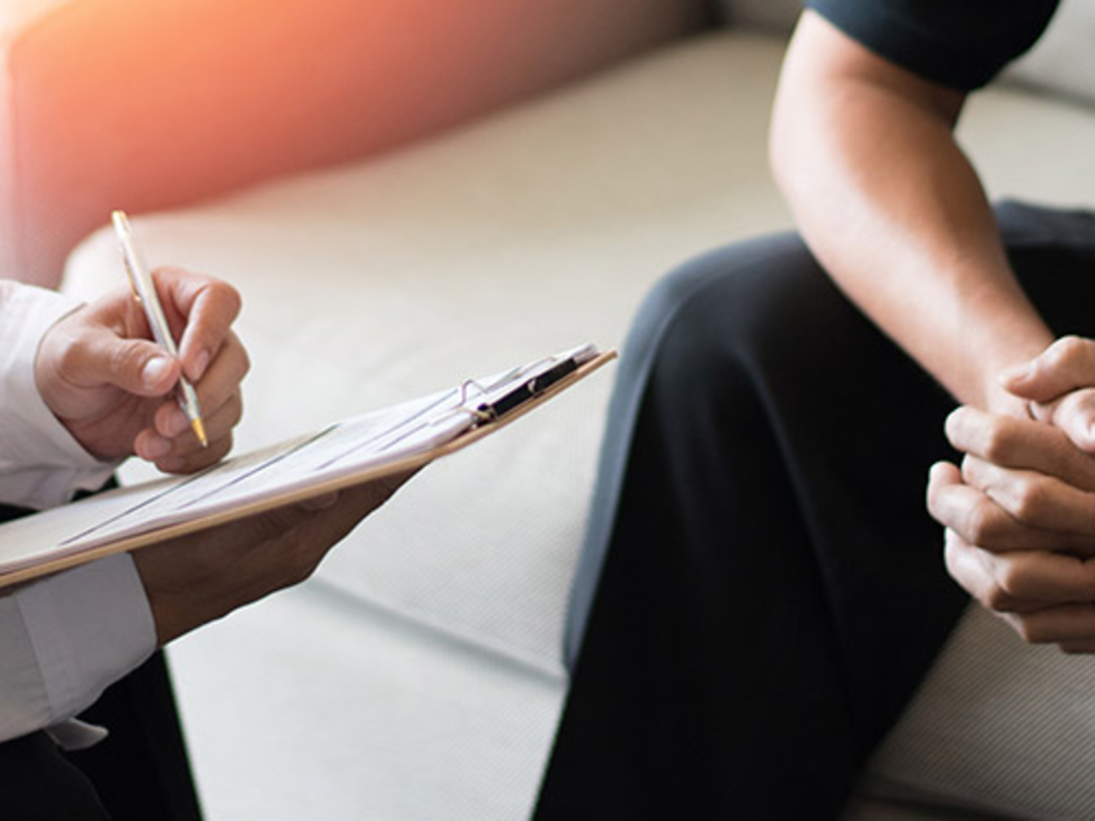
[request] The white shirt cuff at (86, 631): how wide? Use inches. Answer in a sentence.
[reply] The real-world width of the white shirt cuff at (86, 631) is close to 3.6 in.
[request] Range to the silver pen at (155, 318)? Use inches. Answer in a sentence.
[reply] From the viewpoint of this photo, the silver pen at (155, 318) is 49.4 in away.
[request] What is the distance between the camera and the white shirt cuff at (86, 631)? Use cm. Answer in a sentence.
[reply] The camera is separated from the white shirt cuff at (86, 631) by 119.7 cm.
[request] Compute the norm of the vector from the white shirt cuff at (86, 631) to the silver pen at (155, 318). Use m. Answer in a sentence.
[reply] The vector from the white shirt cuff at (86, 631) to the silver pen at (155, 318) has a length of 0.170 m.
